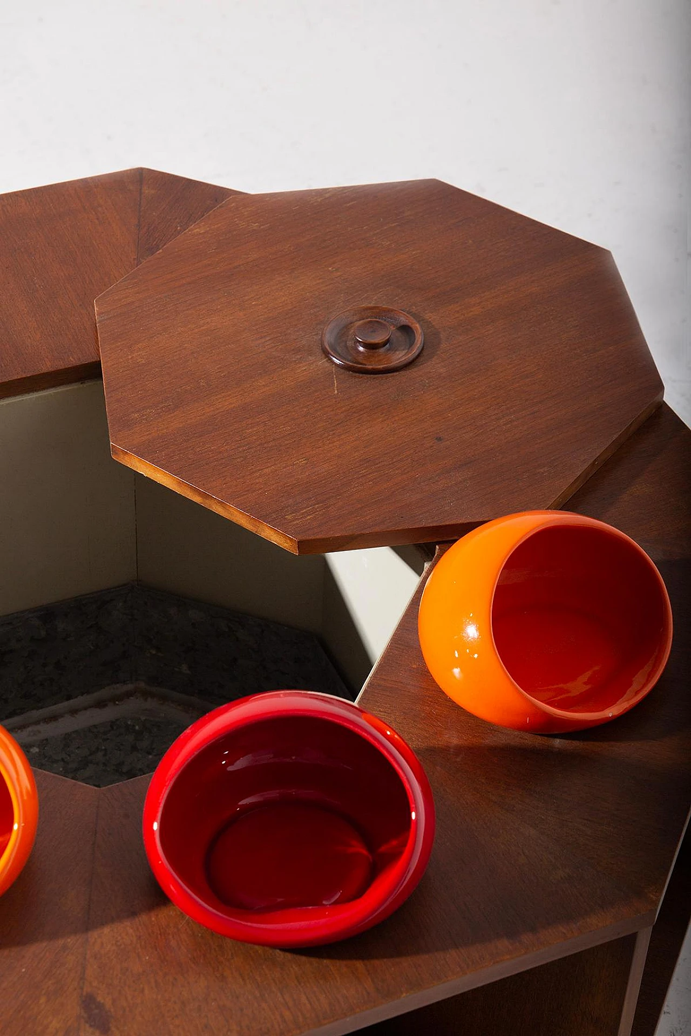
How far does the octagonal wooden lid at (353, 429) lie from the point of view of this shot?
110.3 cm

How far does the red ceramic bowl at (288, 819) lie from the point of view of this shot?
97.8 cm

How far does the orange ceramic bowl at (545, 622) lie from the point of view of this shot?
105.8 cm

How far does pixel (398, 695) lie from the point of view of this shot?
99.2 cm

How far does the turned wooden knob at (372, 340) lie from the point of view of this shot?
115.7 cm

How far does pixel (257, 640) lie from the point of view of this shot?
144.7 cm

